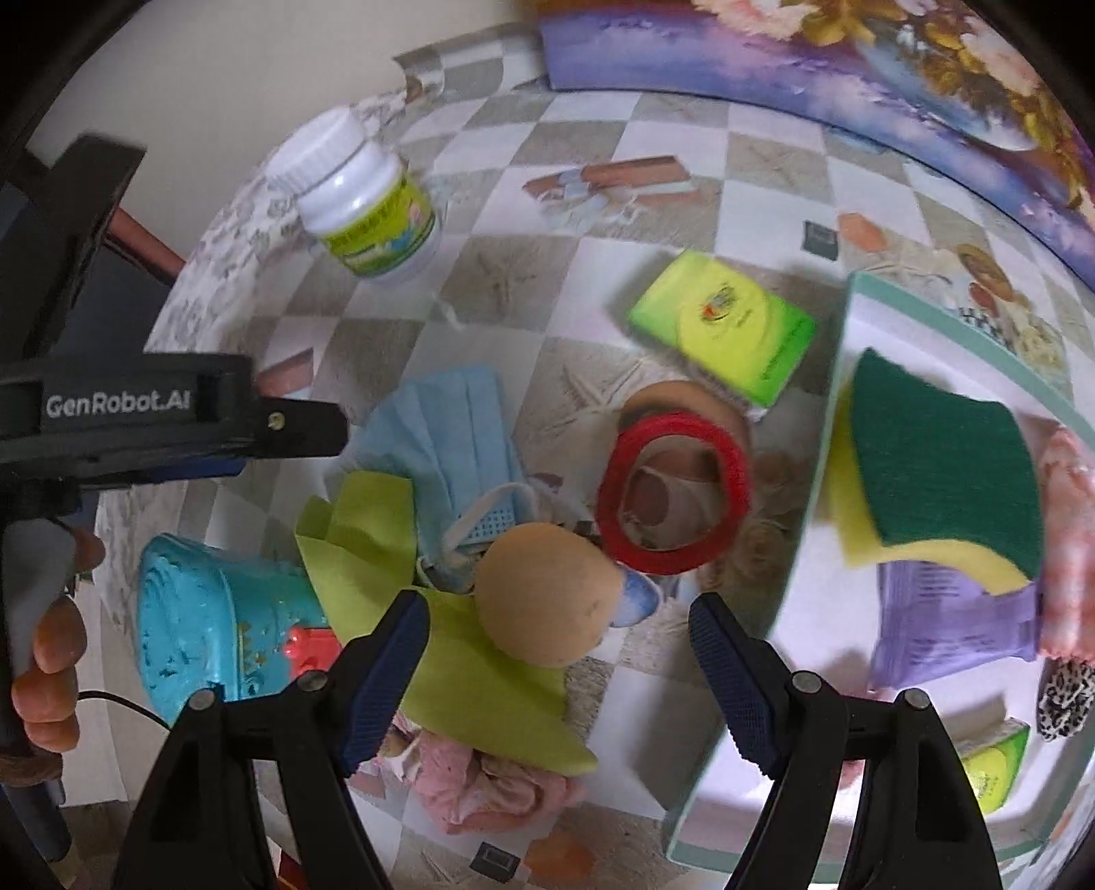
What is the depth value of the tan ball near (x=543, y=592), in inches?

5.3 in

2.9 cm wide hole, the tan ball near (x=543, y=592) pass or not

No

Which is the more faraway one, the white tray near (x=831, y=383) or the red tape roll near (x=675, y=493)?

The red tape roll

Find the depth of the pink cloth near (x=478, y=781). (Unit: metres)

0.127 m

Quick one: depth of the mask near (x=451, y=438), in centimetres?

15.9 cm

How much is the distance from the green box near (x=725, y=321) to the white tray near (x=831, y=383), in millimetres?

45 mm

